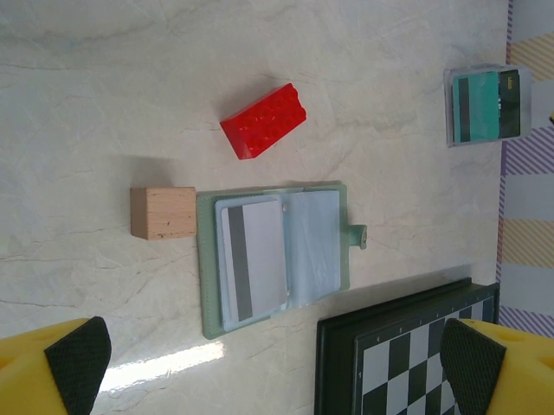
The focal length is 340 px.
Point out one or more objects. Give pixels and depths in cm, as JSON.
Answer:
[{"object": "small wooden block", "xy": [162, 213], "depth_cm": 19.1}, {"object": "pale card", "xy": [255, 259], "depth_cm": 25.9}, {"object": "checkerboard", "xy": [407, 354], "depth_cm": 34.8}, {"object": "red block", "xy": [264, 121], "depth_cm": 24.7}, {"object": "card holder", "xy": [316, 246], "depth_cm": 30.1}]

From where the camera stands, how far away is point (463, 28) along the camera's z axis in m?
0.50

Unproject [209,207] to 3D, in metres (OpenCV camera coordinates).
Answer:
(-0.044, 0.000, 0.239)

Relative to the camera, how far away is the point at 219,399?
25.3 centimetres

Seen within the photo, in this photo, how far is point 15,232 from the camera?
0.565 feet

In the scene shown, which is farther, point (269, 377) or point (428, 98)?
point (428, 98)

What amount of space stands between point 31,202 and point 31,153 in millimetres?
26

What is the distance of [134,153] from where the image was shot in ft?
0.69

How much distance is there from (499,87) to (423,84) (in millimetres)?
120

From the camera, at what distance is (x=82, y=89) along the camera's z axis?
0.621 feet

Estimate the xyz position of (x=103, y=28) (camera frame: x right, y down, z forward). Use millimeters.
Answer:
(-98, -104, 195)

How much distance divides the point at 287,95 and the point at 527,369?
0.755 feet

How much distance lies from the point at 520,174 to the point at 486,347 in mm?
737

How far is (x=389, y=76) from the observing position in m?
0.38

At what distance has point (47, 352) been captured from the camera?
69 mm

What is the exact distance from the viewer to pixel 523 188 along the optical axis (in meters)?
0.66

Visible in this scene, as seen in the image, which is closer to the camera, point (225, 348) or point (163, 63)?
point (163, 63)

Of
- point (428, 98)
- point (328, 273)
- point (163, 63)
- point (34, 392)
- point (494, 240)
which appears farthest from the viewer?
point (494, 240)
